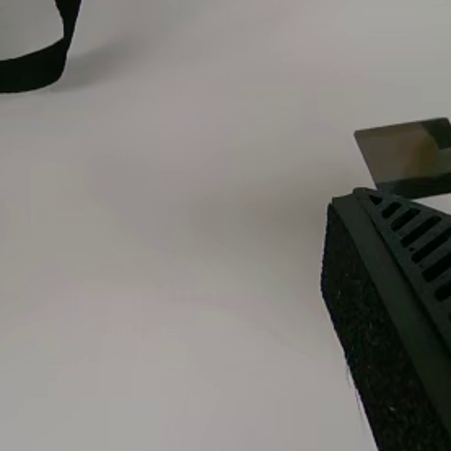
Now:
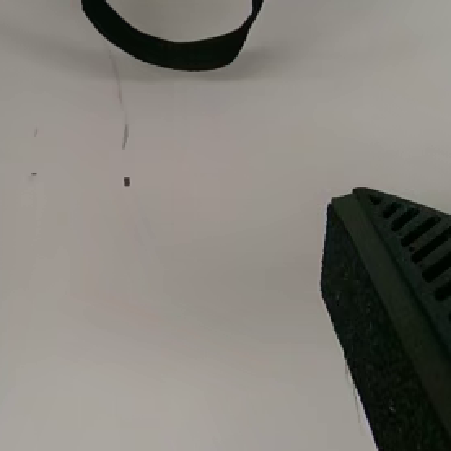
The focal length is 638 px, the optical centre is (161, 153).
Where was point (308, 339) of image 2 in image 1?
[175, 379]
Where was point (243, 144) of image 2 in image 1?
[94, 161]
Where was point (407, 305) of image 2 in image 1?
on the gripper
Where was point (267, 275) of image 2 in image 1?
[127, 312]
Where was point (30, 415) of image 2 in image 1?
out of view
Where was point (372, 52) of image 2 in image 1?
[230, 34]
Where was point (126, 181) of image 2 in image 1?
out of view
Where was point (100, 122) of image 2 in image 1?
out of view
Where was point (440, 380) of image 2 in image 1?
on the gripper
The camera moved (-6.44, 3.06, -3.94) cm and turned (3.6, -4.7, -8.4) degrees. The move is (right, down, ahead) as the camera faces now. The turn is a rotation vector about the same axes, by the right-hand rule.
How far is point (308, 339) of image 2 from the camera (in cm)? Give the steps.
Match in image 1: (175, 379)
Lens distortion: small
Without the rotation = (175, 379) rotated by (-3.6, 4.7, 8.4) degrees = (191, 429)
Parallax in x = 191 - 308 = -117 px
Pixels from centre = 191 - 161 = 30 px
Depth = (focal length * move right - pixels from centre * move ahead) / parallax = (638 * (-6.44) - 30 * (-3.94)) / (-117) = (-4108.72 - (-118.2)) / (-117) = -3990.52 / (-117) = 34.1 cm
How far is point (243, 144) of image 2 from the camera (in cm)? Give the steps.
Match in image 1: (94, 161)
Lens distortion: small
Without the rotation = (94, 161) rotated by (-3.6, 4.7, 8.4) degrees = (143, 195)
Parallax in x = 143 - 243 = -100 px
Pixels from centre = 143 - 161 = -18 px
Depth = (focal length * move right - pixels from centre * move ahead) / parallax = (638 * (-6.44) - (-18) * (-3.94)) / (-100) = (-4108.72 - 70.92) / (-100) = -4179.64 / (-100) = 41.8 cm
